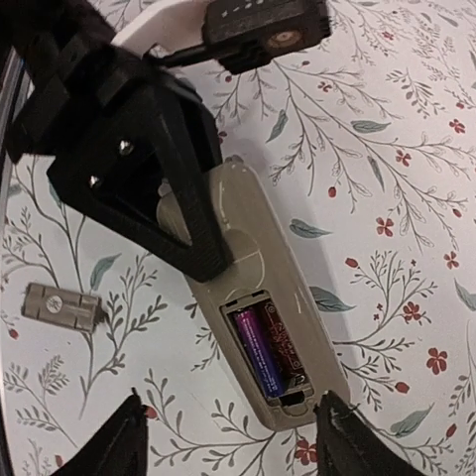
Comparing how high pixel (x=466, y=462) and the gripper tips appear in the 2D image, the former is lower.
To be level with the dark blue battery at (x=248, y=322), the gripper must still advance 5 centimetres.
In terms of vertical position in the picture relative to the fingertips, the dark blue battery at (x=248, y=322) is further up.
